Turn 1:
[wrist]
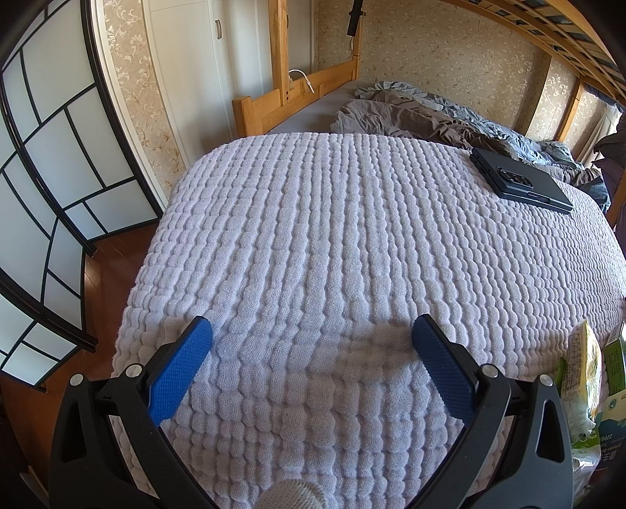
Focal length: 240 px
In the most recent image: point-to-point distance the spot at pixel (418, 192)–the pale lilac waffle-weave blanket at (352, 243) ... 7.7 centimeters
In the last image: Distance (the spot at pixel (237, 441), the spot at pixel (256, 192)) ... 15.6 centimeters
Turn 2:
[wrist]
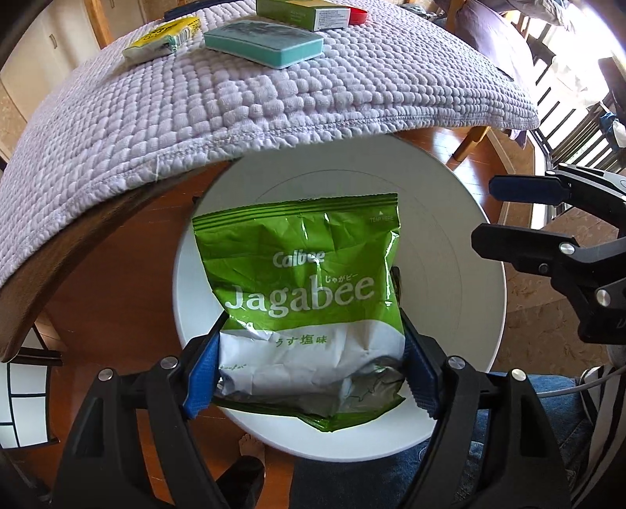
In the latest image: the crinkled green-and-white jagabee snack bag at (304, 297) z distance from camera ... 9.8 centimeters
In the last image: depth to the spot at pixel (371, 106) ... 10.7 centimeters
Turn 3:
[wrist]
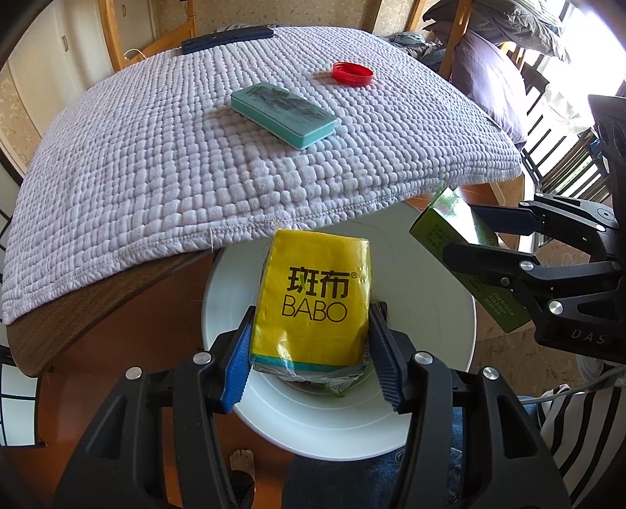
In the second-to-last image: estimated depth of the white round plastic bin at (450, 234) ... 21.5 centimeters
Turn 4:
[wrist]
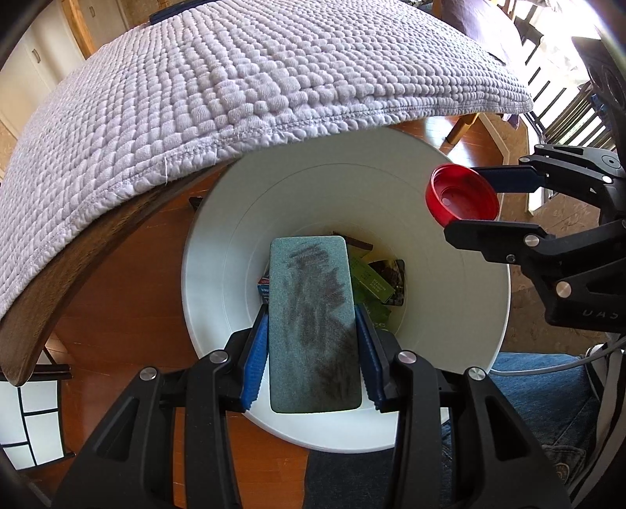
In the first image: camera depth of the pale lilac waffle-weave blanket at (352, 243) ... 14.2 centimeters
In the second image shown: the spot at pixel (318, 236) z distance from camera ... 10.2 centimeters
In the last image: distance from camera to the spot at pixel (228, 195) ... 17.2 centimeters
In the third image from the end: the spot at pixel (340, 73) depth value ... 10.5 centimeters
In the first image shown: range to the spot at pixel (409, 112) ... 92.7 centimeters
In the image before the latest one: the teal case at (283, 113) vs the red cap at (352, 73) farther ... the red cap
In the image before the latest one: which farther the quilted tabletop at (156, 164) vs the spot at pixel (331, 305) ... the quilted tabletop at (156, 164)
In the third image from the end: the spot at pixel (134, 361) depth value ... 56.8 centimeters
